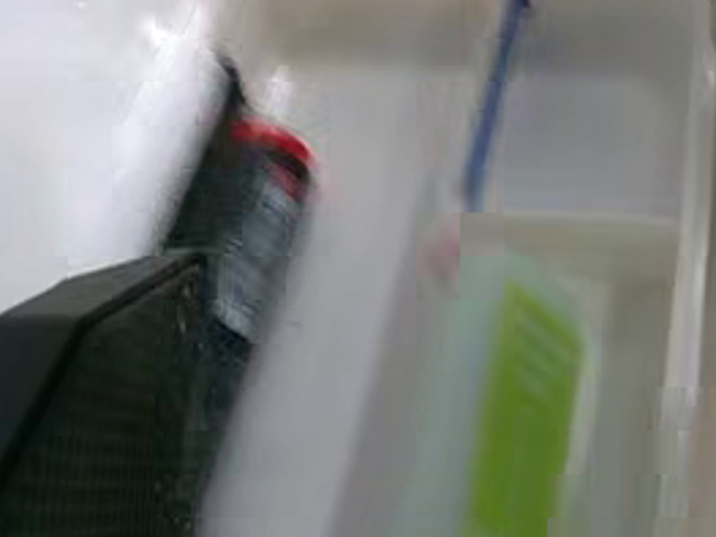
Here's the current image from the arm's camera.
Prompt: please estimate depth for the point at <355, 374>
(Unit: centimetres) Leave out the unit.
Response: 19.2

Prompt: Straight-line distance, the point at <355, 374> to the point at <543, 355>, in centimetres? Leave out the unit.
Response: 3.6

Prompt: How far from the camera would you say the point at <543, 355> is, in centimetres? Leave out the unit.
Response: 17.3

Prompt: distance camera the point at <608, 284>
(Unit: centimetres) Leave out the unit.
Response: 18.9

Prompt: Depth to the point at <164, 470>, please. (Unit: centimetres) Leave out the unit.
Response: 8.9

Prompt: Find the depth of the point at <502, 399>. (Unit: centimetres) Leave out the unit.
Response: 16.8

